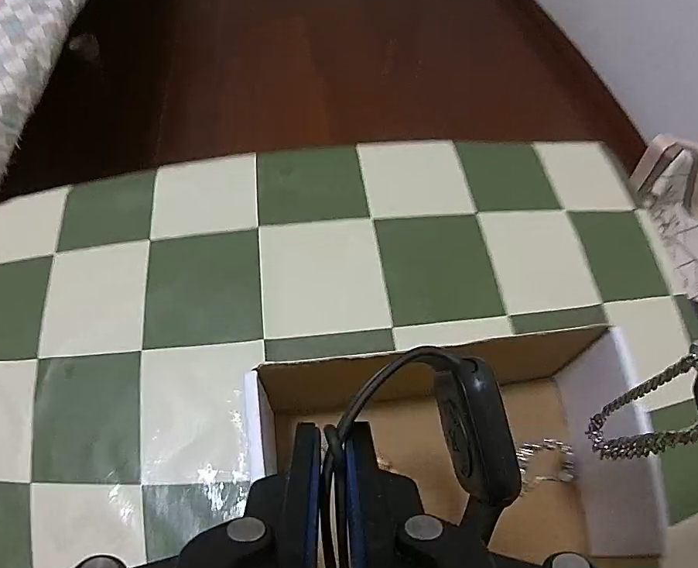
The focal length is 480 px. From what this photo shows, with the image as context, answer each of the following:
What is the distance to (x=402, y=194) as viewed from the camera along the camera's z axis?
1.089 feet

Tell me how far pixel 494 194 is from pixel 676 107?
852mm

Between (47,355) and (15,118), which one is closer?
(47,355)

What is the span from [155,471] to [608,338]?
0.820 ft

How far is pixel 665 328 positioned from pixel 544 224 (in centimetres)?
12.2

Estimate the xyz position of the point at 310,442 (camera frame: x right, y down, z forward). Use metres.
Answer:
(-0.009, 0.038, 0.109)

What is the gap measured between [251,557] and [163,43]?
54.83 inches

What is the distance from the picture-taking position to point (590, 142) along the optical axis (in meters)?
1.04

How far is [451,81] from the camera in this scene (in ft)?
3.62

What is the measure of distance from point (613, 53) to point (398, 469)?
4.007 ft

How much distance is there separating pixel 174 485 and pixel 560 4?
151.2 centimetres

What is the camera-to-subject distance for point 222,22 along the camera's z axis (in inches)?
47.27

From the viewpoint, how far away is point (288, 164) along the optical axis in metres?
0.34

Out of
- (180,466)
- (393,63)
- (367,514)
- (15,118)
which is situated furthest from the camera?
(393,63)

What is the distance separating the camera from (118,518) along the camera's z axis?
215mm

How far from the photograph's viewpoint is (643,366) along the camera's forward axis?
0.28 m

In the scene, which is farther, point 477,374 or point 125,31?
point 125,31

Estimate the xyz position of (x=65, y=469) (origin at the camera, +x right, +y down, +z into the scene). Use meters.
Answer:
(-0.164, 0.105, 0.224)

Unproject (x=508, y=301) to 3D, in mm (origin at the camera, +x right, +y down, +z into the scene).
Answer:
(104, 10, 296)

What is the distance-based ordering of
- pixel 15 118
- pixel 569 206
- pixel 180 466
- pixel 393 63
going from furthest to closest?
1. pixel 393 63
2. pixel 15 118
3. pixel 569 206
4. pixel 180 466

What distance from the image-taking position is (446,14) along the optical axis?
4.224 feet

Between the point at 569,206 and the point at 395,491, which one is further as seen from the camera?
the point at 569,206

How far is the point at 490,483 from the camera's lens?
0.302 ft
